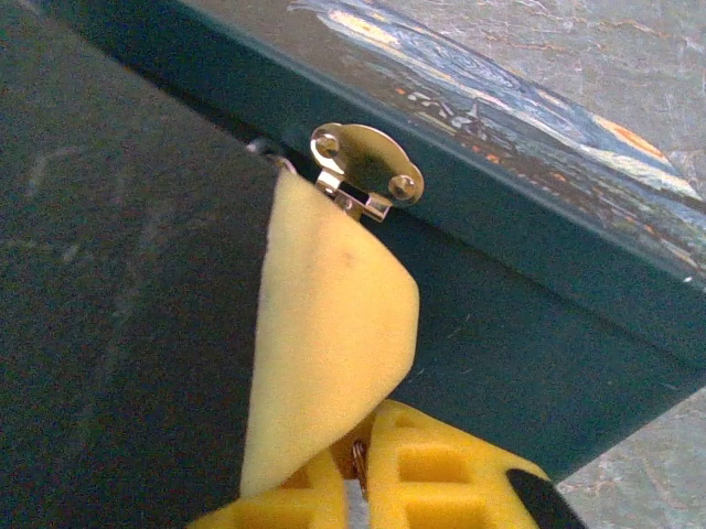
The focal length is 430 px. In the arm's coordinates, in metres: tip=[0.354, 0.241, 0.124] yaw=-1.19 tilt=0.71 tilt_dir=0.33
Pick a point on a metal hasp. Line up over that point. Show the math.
Metal hasp: at (368, 175)
Where the gripper would land: (347, 397)
Offset right in the image: about 0.000 m
Offset up in the image: about 0.042 m
Image right, in the arm's axes = (cos(yaw), sin(yaw)) = (cos(-1.19), sin(-1.19)) = (0.372, -0.928)
Image up, in the arm's axes = (-sin(yaw), cos(yaw)) = (0.928, 0.372)
Move = offset right * image right + offset up * image up = 0.000 * (0.372, -0.928) + 0.042 * (0.928, 0.372) = (0.039, 0.016) m
New position = tip + move = (0.354, 0.241) + (0.039, 0.016) = (0.393, 0.257) m
Distance to move = sqrt(0.039^2 + 0.016^2) = 0.042 m
Lined up before moving (within 0.02 m)? 0.042 >= 0.02, so no
